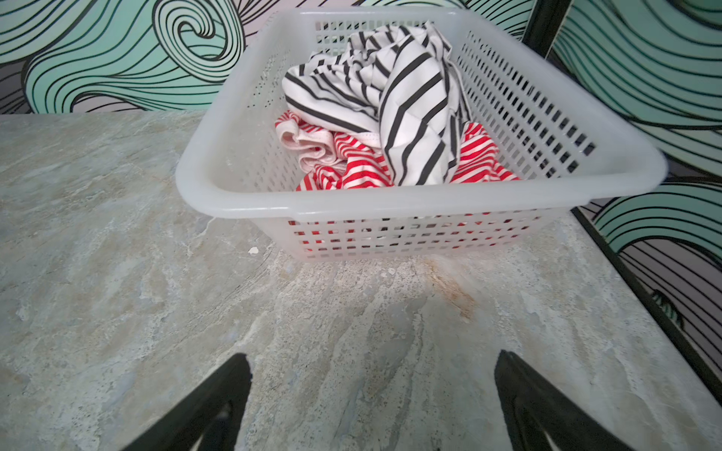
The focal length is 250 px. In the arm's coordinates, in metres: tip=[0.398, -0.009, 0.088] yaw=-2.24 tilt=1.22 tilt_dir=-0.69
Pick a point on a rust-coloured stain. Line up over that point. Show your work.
Rust-coloured stain: at (450, 285)
Where the gripper would land: (358, 410)
Gap right in the picture: about 0.074 m
Gap up in the picture: about 0.081 m
Picture right, in the arm's axes = (cos(yaw), sin(yaw)) = (cos(-2.24), sin(-2.24)) = (-0.620, -0.784)
Picture up, in the arm's axes = (-sin(yaw), cos(yaw)) = (0.784, -0.620)
Move = gap right * picture right + gap up * picture up = 0.074 * (-0.620, -0.784) + 0.081 * (0.784, -0.620) = (0.018, -0.108) m
Goal = tip + move = (0.398, -0.009) + (0.018, -0.108) = (0.416, -0.117) m
Length of the move = sqrt(0.018^2 + (-0.108)^2) = 0.109 m
Lined up before the move (within 0.02 m)? 0.109 >= 0.02, so no
